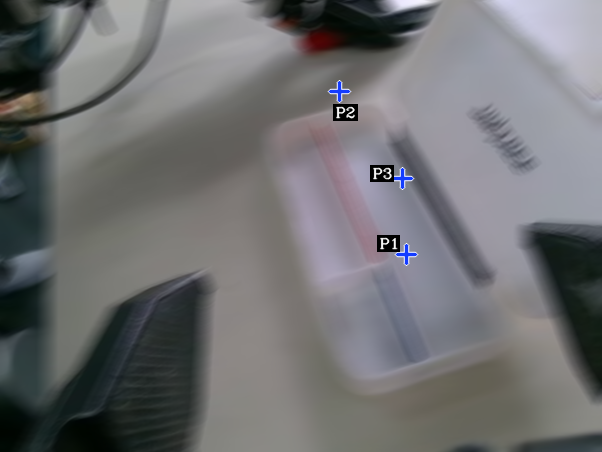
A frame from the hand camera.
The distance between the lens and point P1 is 28.4 cm.
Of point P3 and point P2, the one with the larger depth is point P2.
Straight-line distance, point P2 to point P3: 10.5 cm.
